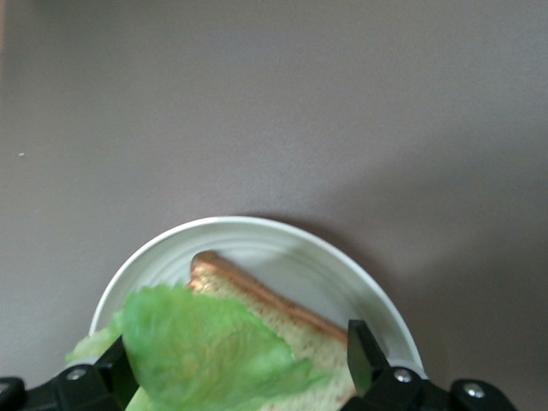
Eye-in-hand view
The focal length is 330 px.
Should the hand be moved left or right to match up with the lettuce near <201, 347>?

left

